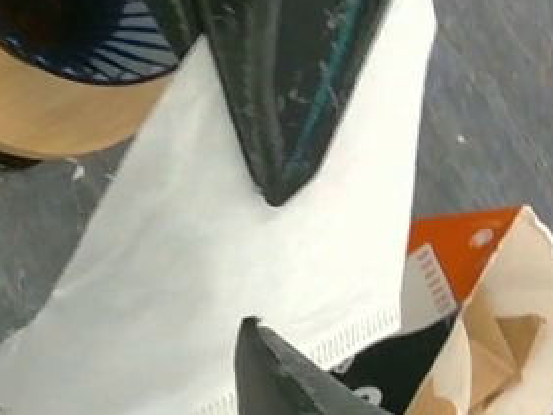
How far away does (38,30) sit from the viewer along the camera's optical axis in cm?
30.3

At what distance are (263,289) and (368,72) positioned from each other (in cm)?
4.8

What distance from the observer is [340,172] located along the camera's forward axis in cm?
18.2

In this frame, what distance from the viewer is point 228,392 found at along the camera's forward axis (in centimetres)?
18.2

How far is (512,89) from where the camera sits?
0.573 meters

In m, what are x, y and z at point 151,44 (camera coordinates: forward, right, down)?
(0.290, -0.043, -0.055)

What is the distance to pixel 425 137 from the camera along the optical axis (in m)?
0.525

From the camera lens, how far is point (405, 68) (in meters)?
0.185

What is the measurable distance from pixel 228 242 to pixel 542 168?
1.483ft

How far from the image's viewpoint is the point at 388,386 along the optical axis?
337 millimetres

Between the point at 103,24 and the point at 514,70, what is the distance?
13.49 inches

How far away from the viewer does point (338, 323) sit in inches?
8.24

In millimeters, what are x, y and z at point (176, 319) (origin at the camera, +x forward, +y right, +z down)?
(164, -20, 22)

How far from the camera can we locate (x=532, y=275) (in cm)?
40.2

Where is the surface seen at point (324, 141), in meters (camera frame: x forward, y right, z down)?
(0.160, 0.008, -0.012)
